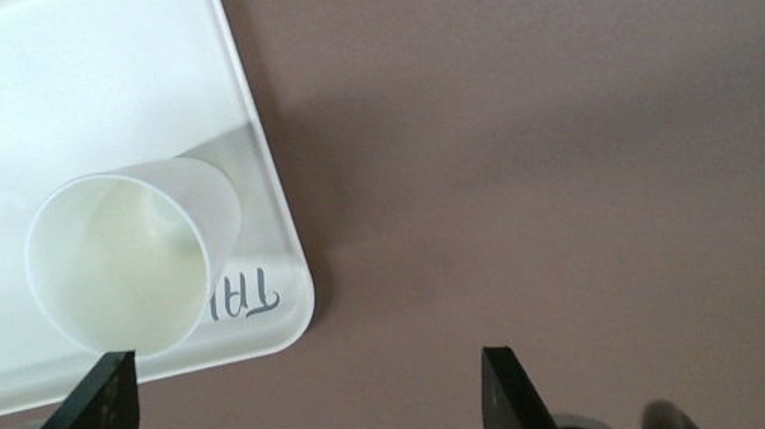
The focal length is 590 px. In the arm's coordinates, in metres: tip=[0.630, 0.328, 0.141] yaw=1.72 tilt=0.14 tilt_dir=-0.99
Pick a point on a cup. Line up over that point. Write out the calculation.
Cup: at (127, 245)
Where the gripper would land: (358, 214)
Gap right in the picture ~ -0.117 m
Gap up in the picture ~ -0.014 m
Picture right, in the arm's axes = (cos(yaw), sin(yaw)) = (cos(1.72), sin(1.72)) = (-0.149, 0.989)
Picture up, in the arm's axes = (-sin(yaw), cos(yaw)) = (-0.989, -0.149)
Move = gap right * picture right + gap up * picture up = -0.117 * (-0.149, 0.989) + (-0.014) * (-0.989, -0.149) = (0.031, -0.114) m
New position = tip + move = (0.630, 0.328) + (0.031, -0.114) = (0.661, 0.214) m
Distance to move = sqrt(0.031**2 + (-0.114)**2) = 0.118 m
Already lined up (within 0.02 m)? 0.118 >= 0.02, so no
